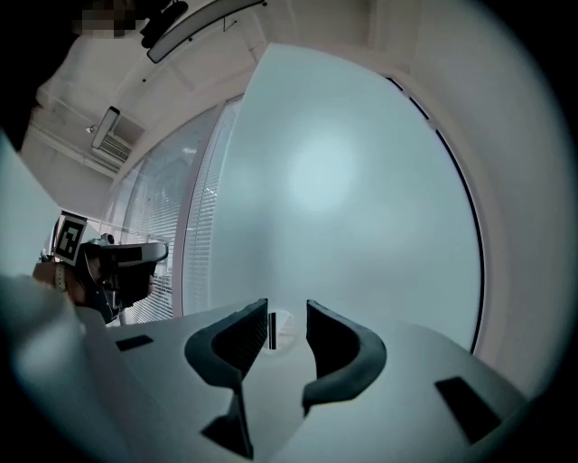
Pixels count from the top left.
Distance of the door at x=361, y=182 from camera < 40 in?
Yes
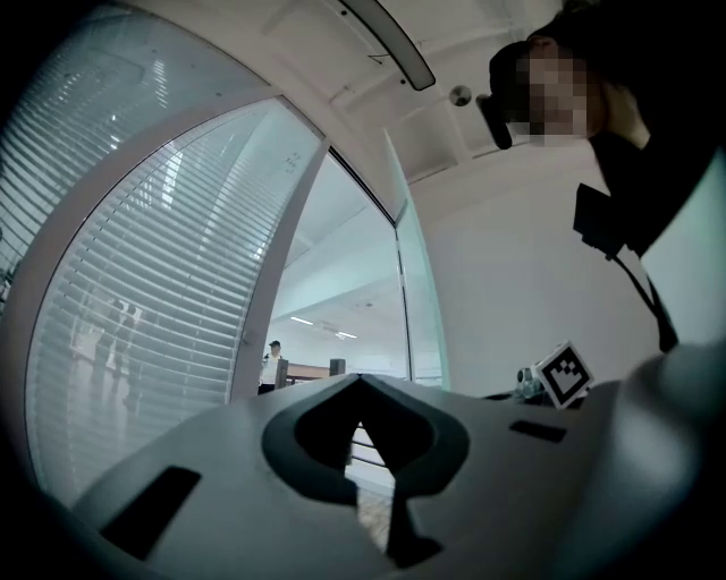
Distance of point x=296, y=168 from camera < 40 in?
Yes
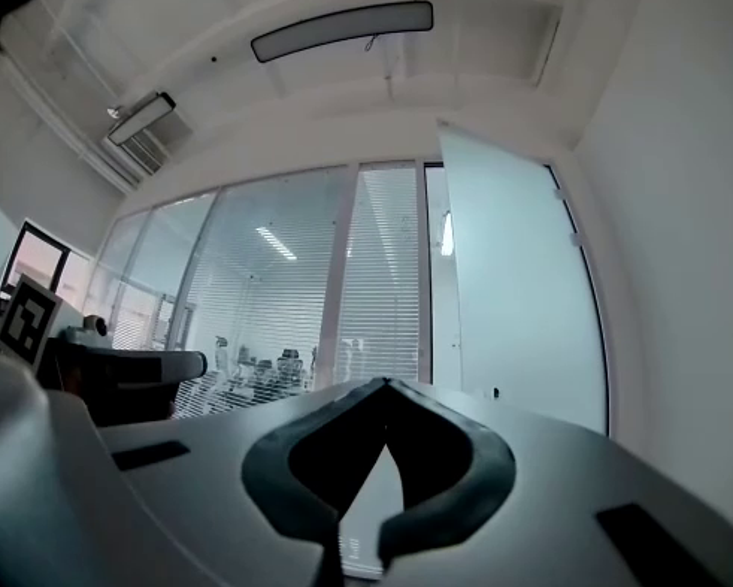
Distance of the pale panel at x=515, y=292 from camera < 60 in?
Yes
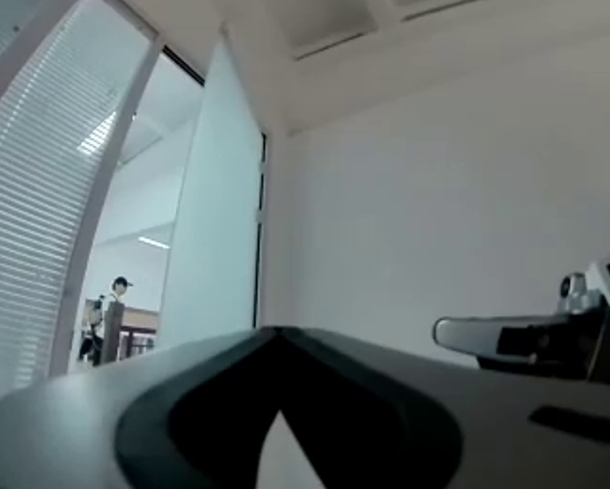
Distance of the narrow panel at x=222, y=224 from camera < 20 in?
No
